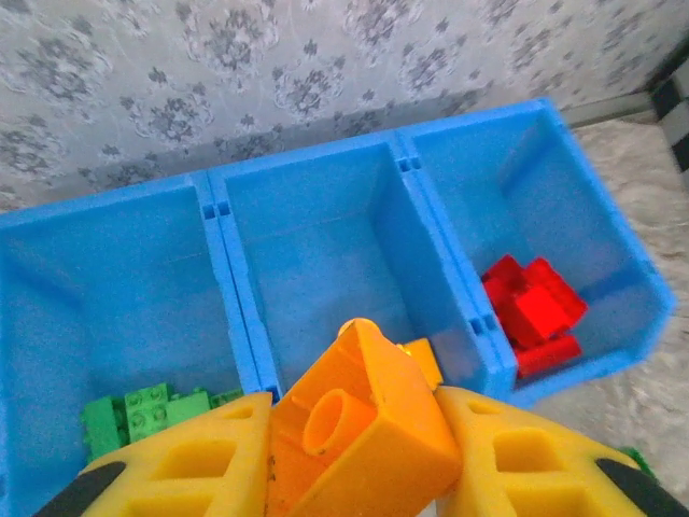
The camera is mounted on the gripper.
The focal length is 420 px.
**Question:** What's the depth of the surface at <163, 35> in this frame (cm)?
**Answer:** 27.6 cm.

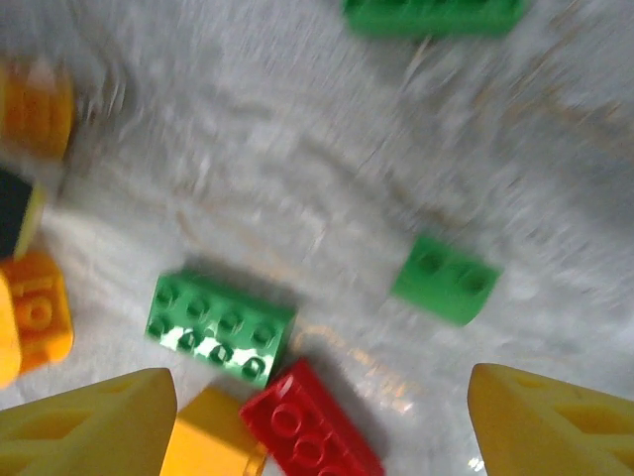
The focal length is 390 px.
**Question:** What's the depth of the surface at <614, 325> in this frame (cm)?
**Answer:** 15.4 cm.

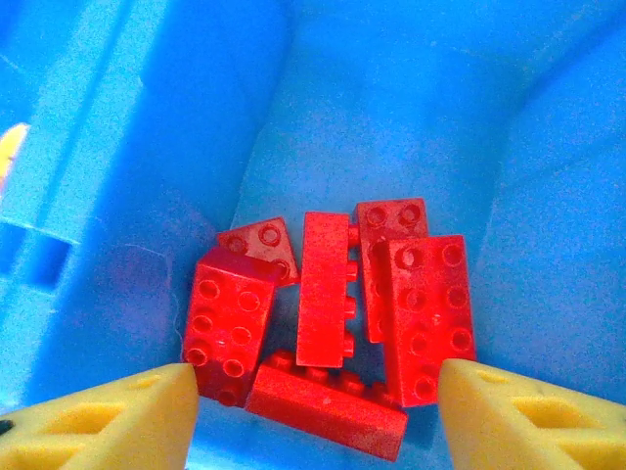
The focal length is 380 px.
**Question:** What's the depth of the surface at <385, 423> in this frame (cm)?
**Answer:** 15.2 cm.

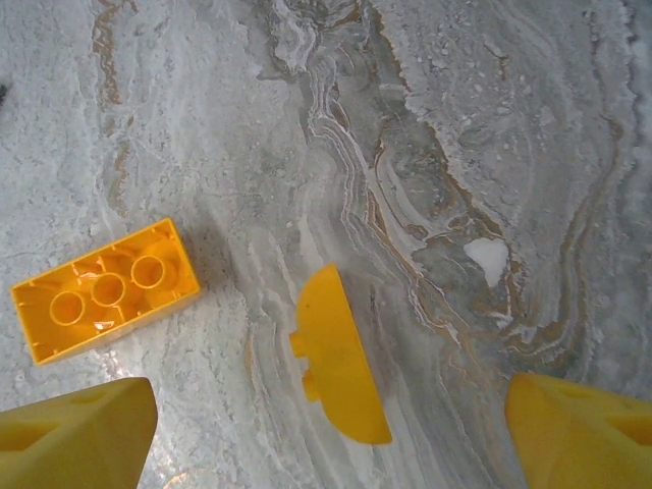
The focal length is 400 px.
**Question:** What's the depth of the surface at <500, 315> in this frame (cm)?
**Answer:** 17.2 cm.

